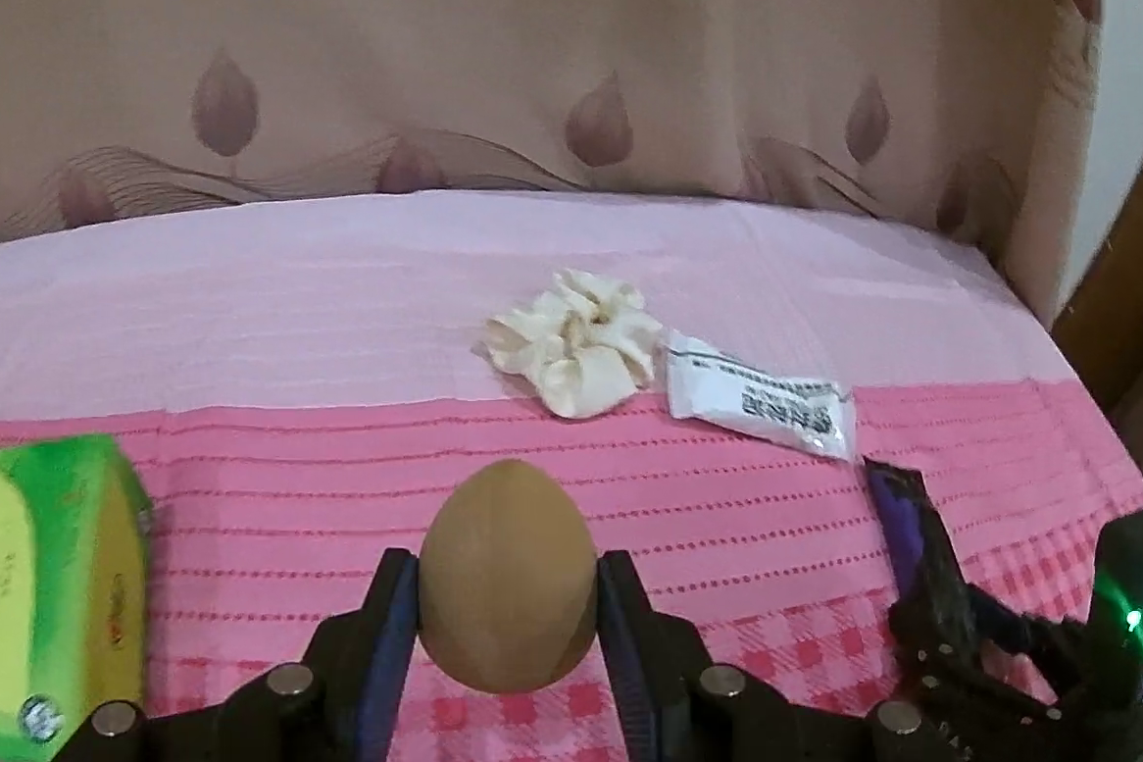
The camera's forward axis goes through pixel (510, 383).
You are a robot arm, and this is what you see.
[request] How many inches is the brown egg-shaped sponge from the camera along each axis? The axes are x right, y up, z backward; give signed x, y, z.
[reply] (0.0, -1.2, -4.1)
